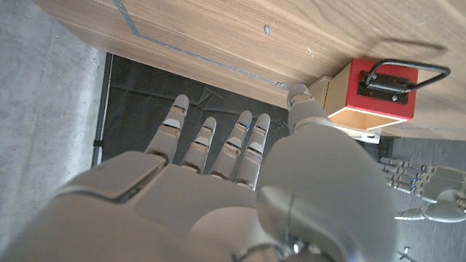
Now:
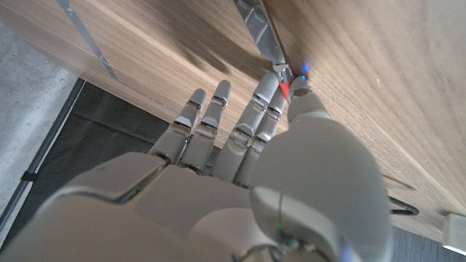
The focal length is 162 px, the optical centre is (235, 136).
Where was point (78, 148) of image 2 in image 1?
[124, 116]
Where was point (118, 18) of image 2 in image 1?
out of view
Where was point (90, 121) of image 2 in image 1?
[126, 91]
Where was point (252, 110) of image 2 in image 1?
moved
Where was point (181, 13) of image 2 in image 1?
out of view
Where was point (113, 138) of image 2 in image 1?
[148, 102]
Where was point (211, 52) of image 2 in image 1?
out of view
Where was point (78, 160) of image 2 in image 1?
[127, 125]
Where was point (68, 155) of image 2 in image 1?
[119, 122]
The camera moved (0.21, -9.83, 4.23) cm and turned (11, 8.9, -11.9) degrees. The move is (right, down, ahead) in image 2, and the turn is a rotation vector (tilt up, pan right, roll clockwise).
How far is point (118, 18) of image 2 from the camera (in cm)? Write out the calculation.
In image 1: out of view, so can't triangulate
Depth ≈ 15.6 cm
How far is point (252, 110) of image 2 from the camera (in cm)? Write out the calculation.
In image 1: it moved, so can't triangulate
Depth ≈ 11.7 cm
